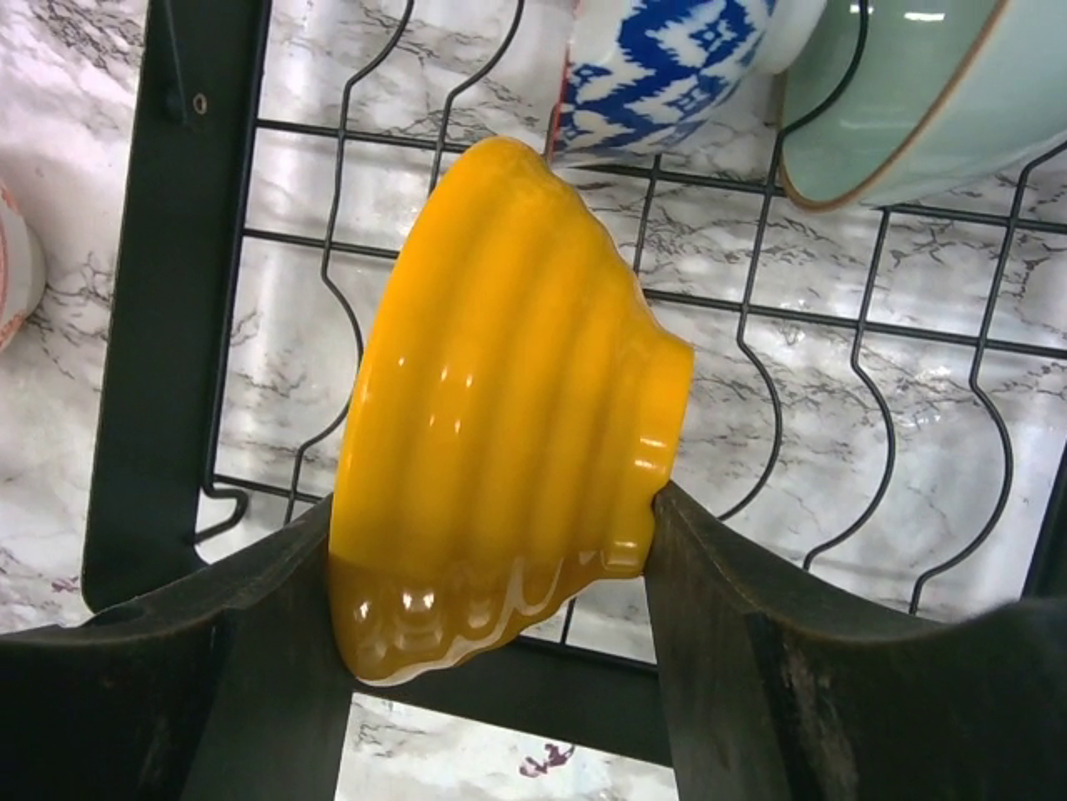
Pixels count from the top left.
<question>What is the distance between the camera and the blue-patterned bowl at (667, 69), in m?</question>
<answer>0.135</answer>
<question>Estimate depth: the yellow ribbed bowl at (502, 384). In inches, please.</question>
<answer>4.1</answer>
